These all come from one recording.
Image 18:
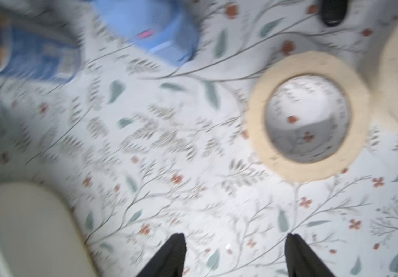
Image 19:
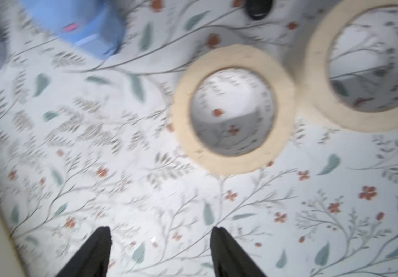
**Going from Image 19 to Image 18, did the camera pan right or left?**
left

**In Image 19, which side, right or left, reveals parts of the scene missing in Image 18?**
right

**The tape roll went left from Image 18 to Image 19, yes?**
yes

